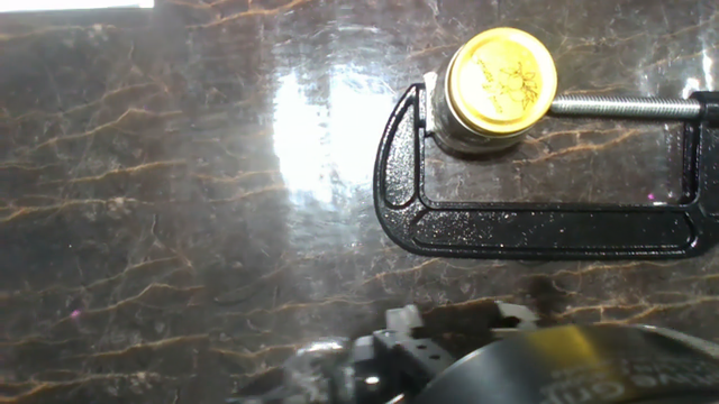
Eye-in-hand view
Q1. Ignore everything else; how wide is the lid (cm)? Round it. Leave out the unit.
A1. 7

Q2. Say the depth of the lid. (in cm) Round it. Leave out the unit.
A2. 34

